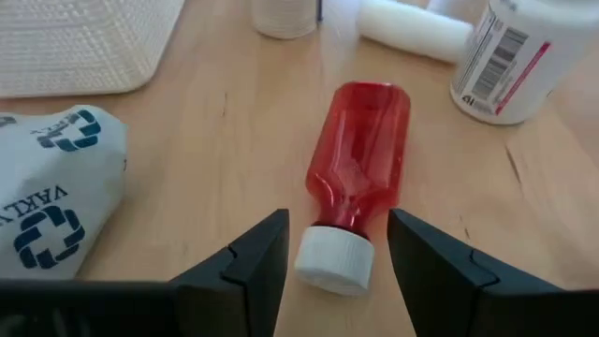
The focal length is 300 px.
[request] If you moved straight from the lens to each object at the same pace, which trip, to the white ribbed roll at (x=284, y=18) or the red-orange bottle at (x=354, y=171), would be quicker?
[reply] The red-orange bottle.
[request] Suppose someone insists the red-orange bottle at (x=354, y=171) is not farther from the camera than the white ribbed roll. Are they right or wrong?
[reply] Right.
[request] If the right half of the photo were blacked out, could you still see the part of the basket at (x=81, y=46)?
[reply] Yes.
